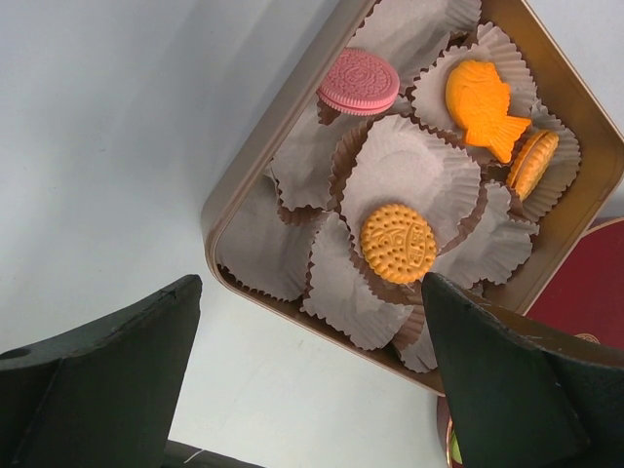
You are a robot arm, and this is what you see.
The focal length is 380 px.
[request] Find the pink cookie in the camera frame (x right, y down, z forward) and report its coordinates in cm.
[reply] (2.3, -7.5, 18.7)
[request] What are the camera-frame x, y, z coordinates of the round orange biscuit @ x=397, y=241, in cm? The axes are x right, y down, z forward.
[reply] (4.8, 0.3, 22.6)
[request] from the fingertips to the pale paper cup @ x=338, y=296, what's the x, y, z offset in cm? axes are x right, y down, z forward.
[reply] (1.6, 1.8, 7.8)
